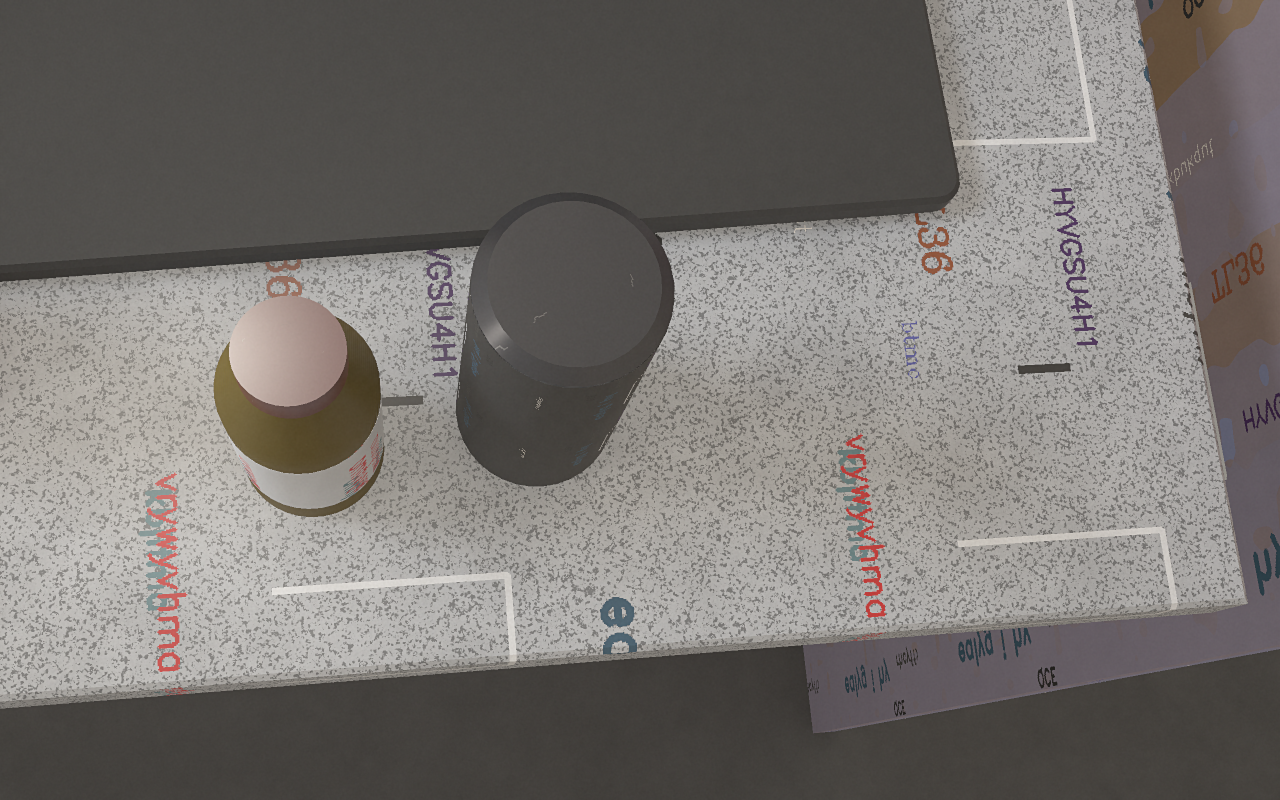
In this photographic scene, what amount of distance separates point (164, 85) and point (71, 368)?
101 millimetres

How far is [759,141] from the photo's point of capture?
547 mm

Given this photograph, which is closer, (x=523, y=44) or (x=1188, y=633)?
(x=523, y=44)

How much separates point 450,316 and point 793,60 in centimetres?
15.6

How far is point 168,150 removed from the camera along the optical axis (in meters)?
0.515

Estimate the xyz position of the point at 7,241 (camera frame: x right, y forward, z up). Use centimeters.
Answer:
(-20.5, 49.9, 5.1)

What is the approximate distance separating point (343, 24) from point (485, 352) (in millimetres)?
190

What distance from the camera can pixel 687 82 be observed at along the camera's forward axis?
0.549 m

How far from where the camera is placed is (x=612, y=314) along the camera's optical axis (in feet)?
1.290

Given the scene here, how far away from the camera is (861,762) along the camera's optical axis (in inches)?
53.97

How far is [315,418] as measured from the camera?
414 millimetres

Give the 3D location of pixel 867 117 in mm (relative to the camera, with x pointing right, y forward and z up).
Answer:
(82, 556, 102)

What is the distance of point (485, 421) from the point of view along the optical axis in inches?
18.02

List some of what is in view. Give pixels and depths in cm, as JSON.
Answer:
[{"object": "can", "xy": [558, 334], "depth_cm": 39.0}]

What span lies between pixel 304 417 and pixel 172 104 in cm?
16.4

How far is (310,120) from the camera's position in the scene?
20.66 inches

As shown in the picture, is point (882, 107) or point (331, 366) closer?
point (331, 366)
